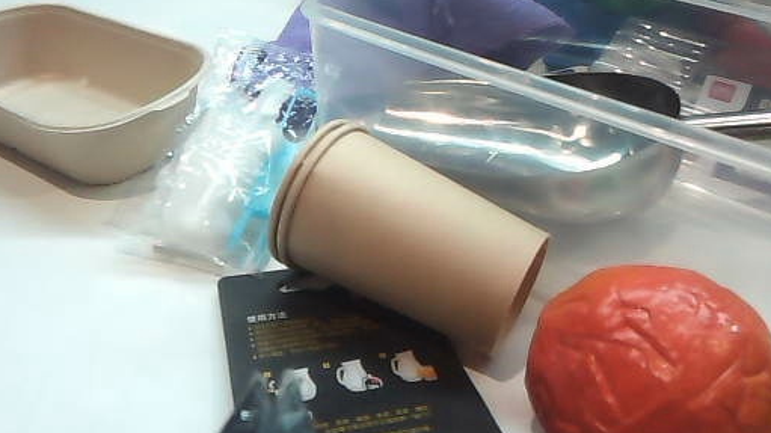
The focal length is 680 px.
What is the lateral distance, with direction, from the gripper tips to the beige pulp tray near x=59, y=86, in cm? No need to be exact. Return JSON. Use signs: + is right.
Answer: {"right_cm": -18}
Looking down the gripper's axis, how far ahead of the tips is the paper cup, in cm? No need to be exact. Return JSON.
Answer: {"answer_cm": 14}
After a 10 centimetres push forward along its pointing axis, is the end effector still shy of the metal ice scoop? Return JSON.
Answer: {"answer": true}
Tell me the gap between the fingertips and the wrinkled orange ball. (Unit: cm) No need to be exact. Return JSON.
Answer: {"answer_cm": 14}
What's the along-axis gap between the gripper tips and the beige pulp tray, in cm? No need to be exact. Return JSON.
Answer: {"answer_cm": 35}
